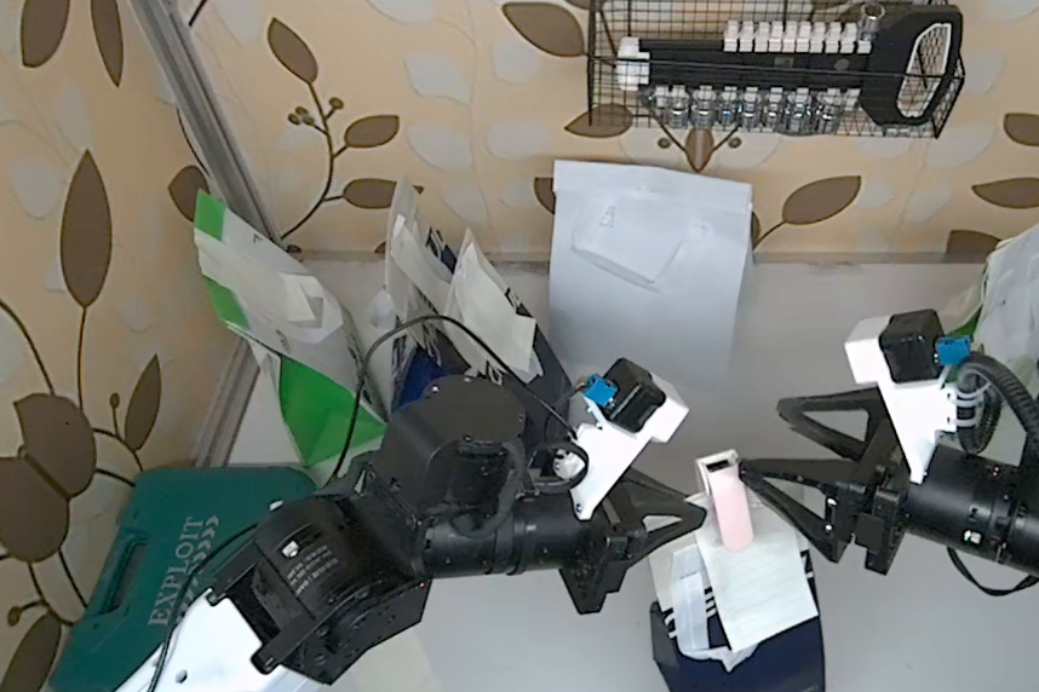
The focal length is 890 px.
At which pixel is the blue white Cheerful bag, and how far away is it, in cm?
(419, 276), 91.7 cm
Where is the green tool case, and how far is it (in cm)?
(178, 523), 92.4 cm
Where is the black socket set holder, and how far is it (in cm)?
(894, 62), 84.8 cm
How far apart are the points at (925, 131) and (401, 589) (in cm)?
70.4
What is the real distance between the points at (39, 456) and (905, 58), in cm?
88.1
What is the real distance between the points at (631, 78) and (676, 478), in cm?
43.4
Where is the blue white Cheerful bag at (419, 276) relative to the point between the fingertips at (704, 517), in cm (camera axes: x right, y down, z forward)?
-27.0, -18.8, 31.3
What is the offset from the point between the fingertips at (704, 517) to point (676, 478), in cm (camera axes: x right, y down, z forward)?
-2.0, -2.9, -2.0
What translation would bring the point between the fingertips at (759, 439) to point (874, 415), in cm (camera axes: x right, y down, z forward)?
7.1, -1.7, -1.4
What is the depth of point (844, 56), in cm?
84.9
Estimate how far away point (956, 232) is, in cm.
122.7
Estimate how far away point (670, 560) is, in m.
0.61
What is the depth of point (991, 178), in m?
1.16
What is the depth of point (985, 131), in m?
1.09
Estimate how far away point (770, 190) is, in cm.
117.7
